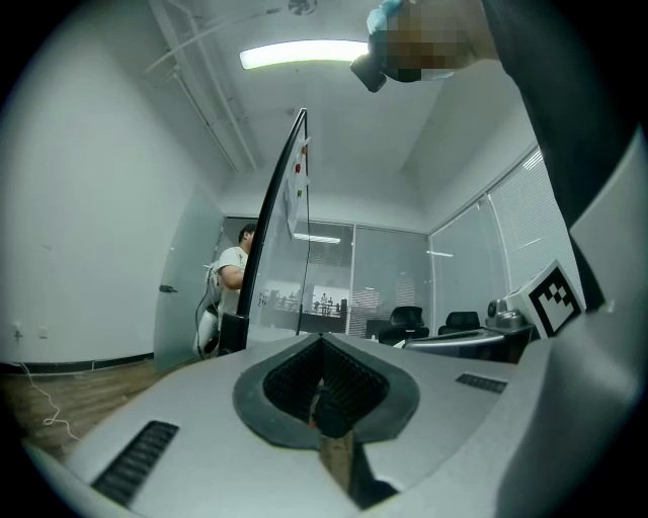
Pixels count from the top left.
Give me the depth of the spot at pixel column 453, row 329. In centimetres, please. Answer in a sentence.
Along the camera's viewing axis, the spot at pixel column 453, row 329 is 117.3 centimetres out.
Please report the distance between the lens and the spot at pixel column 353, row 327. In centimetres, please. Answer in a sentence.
The spot at pixel column 353, row 327 appears at a camera distance of 192.2 centimetres.
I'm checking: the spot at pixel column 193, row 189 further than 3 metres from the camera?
No
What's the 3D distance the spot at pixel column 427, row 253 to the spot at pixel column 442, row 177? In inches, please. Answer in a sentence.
From the spot at pixel column 427, row 253 to the spot at pixel column 442, row 177 it is 51.8 inches.
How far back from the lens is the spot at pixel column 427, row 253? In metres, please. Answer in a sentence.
From the lens, the spot at pixel column 427, row 253 is about 2.194 metres away.
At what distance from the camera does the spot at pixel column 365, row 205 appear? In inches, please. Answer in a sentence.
The estimated depth of the spot at pixel column 365, row 205 from the camera is 95.3 inches.
